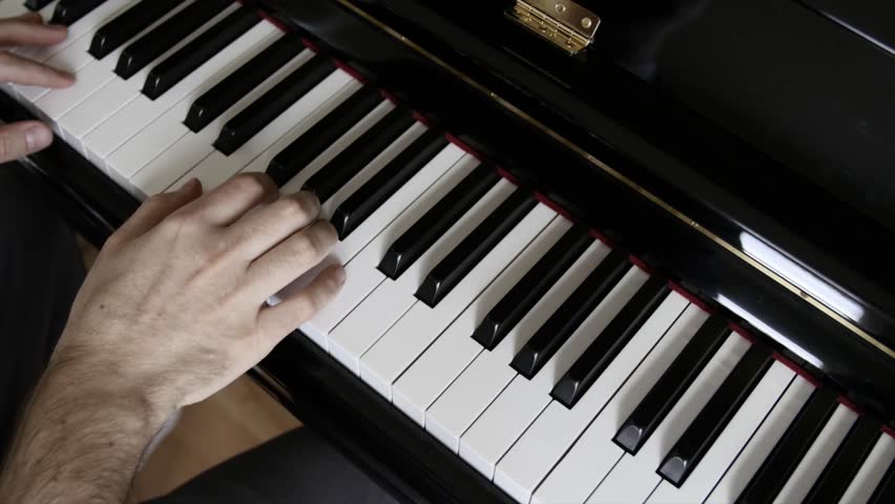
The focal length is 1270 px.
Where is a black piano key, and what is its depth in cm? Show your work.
Position in the image: (715, 415)
Edges: (666, 480), (767, 348)
Span in the image = √((767 − 666)² + (480 − 348)²) = 166 px
Physical span ≈ 9.2 cm
Depth = focal length × physical span ÷ span in the image = 1270 × 9.2 ÷ 166 = 70.4 cm
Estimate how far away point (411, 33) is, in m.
0.77
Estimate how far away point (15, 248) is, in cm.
86.2
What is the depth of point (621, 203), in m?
0.73
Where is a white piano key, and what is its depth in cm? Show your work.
Position in the image: (540, 385)
Edges: (469, 461), (641, 270)
Span in the image = √((641 − 469)² + (461 − 270)²) = 257 px
Physical span ≈ 14.2 cm
Depth = focal length × physical span ÷ span in the image = 1270 × 14.2 ÷ 257 = 70.2 cm
